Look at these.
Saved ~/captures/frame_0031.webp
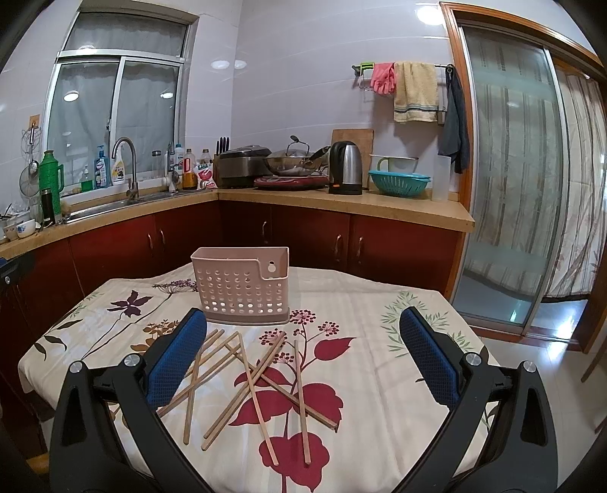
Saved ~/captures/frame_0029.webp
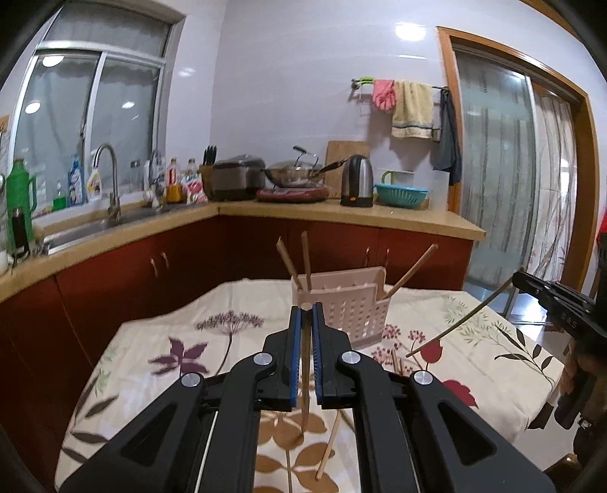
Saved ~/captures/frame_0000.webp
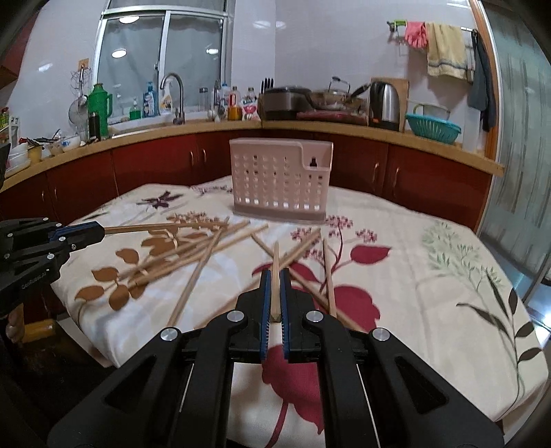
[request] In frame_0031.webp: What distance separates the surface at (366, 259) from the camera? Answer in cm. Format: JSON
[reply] {"result_cm": 81.1}
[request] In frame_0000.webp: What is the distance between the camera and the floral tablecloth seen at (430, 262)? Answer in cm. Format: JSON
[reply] {"result_cm": 28.0}
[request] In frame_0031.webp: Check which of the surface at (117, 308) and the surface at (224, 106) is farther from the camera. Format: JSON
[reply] {"result": "surface at (224, 106)"}
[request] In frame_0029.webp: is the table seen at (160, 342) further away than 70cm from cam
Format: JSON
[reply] {"result": false}
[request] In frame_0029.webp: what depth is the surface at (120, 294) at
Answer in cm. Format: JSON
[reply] {"result_cm": 57.2}
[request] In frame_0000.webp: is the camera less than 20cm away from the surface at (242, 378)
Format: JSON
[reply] {"result": true}
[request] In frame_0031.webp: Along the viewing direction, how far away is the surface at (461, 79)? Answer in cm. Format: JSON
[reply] {"result_cm": 77.3}
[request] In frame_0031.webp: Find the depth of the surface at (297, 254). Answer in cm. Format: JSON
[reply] {"result_cm": 96.5}
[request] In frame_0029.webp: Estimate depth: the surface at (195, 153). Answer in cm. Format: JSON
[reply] {"result_cm": 146.9}
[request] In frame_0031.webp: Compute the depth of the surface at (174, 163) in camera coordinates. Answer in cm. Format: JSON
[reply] {"result_cm": 130.7}
